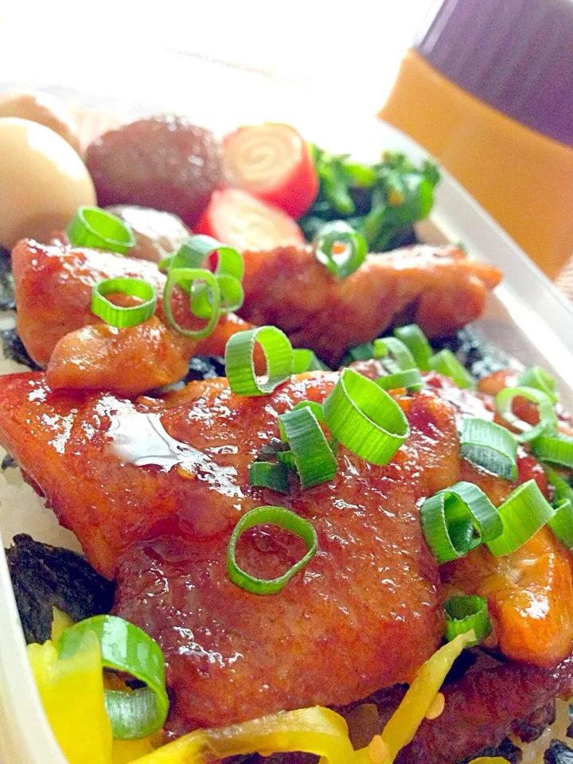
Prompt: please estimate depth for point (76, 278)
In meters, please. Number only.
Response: 0.163

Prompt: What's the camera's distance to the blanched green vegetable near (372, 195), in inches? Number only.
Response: 9.8

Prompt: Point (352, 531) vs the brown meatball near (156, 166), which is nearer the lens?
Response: point (352, 531)

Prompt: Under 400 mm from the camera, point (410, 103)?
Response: yes

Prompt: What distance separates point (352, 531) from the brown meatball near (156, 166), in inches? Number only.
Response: 3.8

